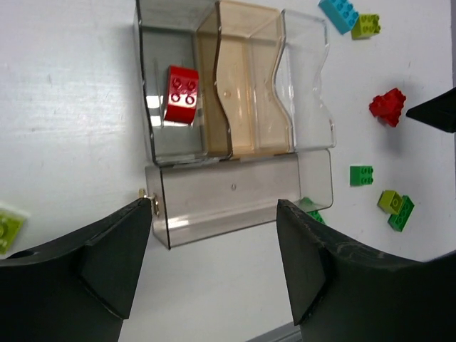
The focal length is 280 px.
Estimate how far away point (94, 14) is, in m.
0.286
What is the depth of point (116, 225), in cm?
10.4
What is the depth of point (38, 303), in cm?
6.1
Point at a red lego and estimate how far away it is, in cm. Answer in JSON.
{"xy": [182, 80], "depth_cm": 30.5}
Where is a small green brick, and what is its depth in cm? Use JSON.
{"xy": [397, 221], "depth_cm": 51.3}
